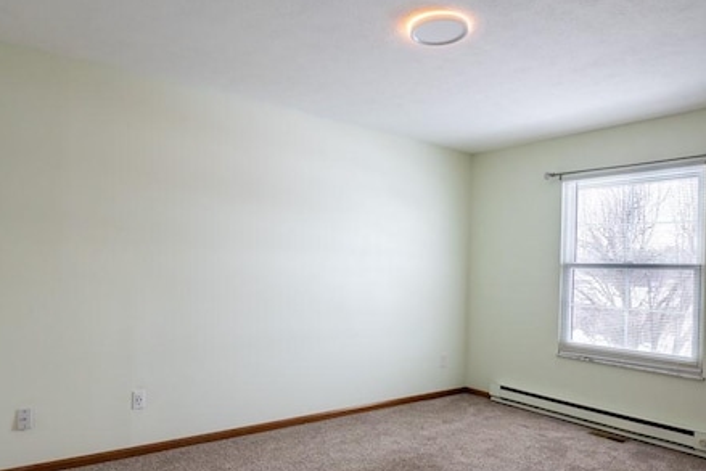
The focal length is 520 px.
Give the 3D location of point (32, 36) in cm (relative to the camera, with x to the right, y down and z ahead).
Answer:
(-162, -101, 264)

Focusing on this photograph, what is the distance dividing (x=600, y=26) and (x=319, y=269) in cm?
237

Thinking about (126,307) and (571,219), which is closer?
(126,307)

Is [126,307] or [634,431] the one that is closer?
[126,307]

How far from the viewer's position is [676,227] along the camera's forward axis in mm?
3617

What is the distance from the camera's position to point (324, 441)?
3.38m

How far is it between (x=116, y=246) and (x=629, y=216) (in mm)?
3553

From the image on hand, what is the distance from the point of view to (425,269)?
183 inches

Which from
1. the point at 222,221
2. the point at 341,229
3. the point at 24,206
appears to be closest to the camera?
the point at 24,206

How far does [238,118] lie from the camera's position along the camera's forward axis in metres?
3.53

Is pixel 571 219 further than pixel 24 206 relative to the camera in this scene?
Yes

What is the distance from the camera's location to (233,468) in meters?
2.85

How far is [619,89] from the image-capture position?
321 centimetres

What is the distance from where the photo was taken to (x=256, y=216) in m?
3.60

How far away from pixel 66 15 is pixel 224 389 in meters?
2.32

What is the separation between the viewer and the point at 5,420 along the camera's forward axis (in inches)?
103

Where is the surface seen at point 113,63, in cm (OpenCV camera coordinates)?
(-138, -99, 300)

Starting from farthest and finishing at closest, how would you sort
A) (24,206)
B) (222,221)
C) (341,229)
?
(341,229) → (222,221) → (24,206)

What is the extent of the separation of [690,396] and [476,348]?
5.79 ft

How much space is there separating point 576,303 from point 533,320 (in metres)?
0.39

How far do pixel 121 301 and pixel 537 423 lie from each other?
3093 mm

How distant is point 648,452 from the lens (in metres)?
3.33

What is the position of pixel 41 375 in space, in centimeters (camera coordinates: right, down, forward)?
(-168, 76, 273)
